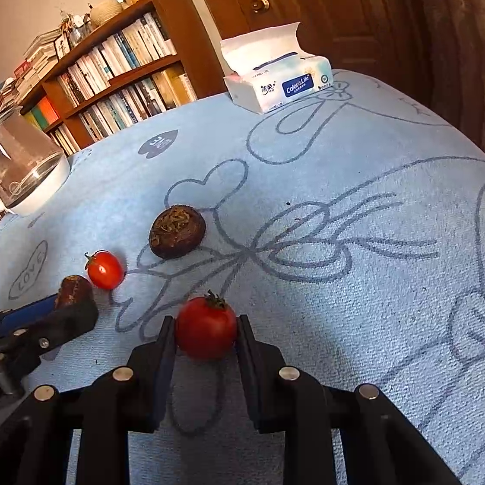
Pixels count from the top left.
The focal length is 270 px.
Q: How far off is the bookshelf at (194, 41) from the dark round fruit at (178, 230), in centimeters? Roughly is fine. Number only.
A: 100
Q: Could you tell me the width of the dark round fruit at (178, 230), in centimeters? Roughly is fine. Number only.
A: 4
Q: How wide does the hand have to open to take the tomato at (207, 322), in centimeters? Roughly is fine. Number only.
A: 3
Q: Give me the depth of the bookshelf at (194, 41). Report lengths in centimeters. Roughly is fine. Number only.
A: 77
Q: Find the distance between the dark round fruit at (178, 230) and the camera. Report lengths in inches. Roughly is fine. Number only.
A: 7
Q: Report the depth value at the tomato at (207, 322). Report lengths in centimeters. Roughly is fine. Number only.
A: 11
